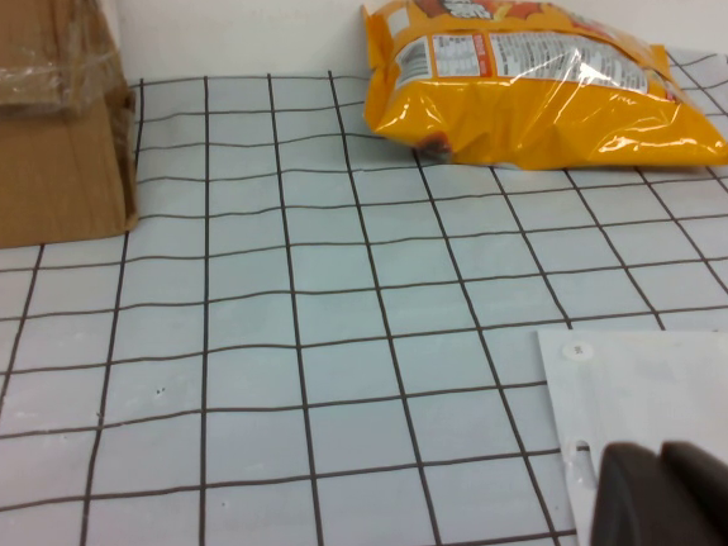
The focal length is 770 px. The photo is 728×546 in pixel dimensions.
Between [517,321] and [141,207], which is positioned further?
[141,207]

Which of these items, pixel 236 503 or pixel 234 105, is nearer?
pixel 236 503

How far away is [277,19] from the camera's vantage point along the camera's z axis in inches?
24.51

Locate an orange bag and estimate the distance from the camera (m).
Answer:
[528,81], 0.511 m

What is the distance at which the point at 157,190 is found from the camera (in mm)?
514

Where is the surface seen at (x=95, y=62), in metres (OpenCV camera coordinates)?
(-0.142, -0.112, 0.411)

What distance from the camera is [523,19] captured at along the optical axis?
0.557m

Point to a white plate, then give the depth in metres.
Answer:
(655, 379), 0.404 metres

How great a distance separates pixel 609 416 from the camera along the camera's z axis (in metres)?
0.382

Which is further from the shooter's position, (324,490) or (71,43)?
(71,43)

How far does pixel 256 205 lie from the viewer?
1.664ft

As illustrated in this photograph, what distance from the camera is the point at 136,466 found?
0.347 meters

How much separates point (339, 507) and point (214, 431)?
0.072 meters

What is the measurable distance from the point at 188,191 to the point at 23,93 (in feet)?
0.462

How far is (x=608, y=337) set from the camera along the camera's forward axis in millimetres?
425

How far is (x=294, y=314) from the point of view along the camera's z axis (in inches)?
16.84

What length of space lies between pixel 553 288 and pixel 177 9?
0.365 m

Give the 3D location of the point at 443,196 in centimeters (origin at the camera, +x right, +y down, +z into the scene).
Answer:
(5.4, -5.2, 52.4)

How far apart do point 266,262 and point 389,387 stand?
0.393ft
